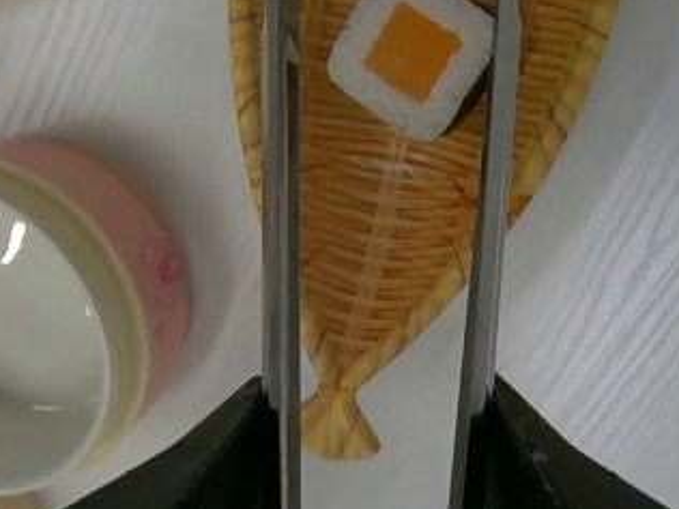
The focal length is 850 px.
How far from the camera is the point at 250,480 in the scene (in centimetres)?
11.0

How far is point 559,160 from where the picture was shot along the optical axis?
0.26 m

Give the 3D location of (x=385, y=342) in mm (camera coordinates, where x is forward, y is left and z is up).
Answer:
(248, -14, -26)

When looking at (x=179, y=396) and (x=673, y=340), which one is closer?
(x=673, y=340)

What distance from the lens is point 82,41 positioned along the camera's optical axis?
291 millimetres

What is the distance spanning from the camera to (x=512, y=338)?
28.3cm

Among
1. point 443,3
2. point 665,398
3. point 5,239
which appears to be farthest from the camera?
point 5,239

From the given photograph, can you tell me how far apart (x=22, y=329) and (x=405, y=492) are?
154 mm

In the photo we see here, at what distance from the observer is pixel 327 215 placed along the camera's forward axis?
0.25 meters

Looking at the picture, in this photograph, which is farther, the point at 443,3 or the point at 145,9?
the point at 145,9

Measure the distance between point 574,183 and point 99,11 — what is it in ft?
0.55

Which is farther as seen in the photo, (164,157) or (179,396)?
(179,396)

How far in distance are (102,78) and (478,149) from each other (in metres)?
0.13

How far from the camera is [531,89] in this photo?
0.24 m

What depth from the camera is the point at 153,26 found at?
0.929 feet

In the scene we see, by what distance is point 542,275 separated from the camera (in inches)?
10.81

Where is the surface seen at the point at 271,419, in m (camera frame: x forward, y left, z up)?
(0.125, 0.010, -0.025)

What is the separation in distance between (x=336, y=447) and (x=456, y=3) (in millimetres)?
132

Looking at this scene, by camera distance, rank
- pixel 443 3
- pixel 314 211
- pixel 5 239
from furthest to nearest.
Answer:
pixel 5 239
pixel 314 211
pixel 443 3

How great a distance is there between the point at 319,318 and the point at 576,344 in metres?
0.09

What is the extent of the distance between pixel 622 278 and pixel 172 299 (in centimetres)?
15.0

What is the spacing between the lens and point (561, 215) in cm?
26.7

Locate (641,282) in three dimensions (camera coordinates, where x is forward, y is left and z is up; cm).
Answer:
(26.7, -9.8, -0.9)
